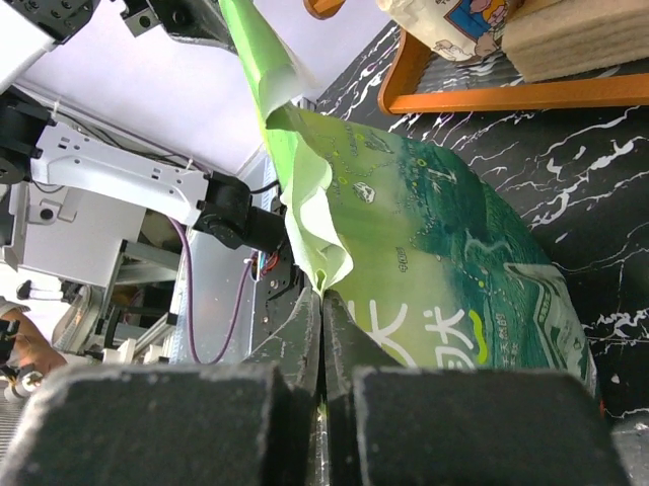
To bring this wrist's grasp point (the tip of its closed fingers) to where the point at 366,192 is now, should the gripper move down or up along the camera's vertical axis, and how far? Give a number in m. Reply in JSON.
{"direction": "up", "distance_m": 0.047}

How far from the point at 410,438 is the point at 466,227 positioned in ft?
0.658

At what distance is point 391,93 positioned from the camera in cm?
48.0

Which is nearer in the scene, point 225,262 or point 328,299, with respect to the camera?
point 328,299

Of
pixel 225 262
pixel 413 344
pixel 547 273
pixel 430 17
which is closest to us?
pixel 413 344

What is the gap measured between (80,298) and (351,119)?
238.8 cm

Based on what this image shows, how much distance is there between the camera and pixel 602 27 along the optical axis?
0.840ft

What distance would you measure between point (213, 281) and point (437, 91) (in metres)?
0.590

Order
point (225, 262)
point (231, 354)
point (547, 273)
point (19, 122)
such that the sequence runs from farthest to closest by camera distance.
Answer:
point (225, 262) → point (231, 354) → point (19, 122) → point (547, 273)

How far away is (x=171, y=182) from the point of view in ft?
1.679

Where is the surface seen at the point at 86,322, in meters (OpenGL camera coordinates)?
(-1.385, -0.431, -2.253)

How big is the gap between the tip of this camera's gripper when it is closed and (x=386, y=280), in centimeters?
3.2

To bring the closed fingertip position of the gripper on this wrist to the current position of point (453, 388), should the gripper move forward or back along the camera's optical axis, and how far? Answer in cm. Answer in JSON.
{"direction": "back", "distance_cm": 11.6}

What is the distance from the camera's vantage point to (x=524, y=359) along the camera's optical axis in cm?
18.3

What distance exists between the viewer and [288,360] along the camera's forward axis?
83 mm

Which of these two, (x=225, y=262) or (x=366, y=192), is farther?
(x=225, y=262)

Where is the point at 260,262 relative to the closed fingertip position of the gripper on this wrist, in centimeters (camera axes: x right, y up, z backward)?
(-11.5, -0.7, -53.2)

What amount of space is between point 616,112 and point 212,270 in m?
0.755

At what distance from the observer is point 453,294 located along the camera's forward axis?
0.175 meters

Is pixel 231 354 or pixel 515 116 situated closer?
pixel 515 116

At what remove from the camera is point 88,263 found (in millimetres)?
2246

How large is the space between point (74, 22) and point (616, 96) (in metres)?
0.395

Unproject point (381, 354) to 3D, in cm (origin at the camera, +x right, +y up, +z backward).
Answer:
(1.2, -2.3, -8.6)

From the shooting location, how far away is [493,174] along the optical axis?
36.0cm

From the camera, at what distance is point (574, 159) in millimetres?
304

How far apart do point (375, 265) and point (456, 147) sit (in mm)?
284

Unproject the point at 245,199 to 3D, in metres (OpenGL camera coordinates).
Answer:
(-0.117, 0.067, -0.564)
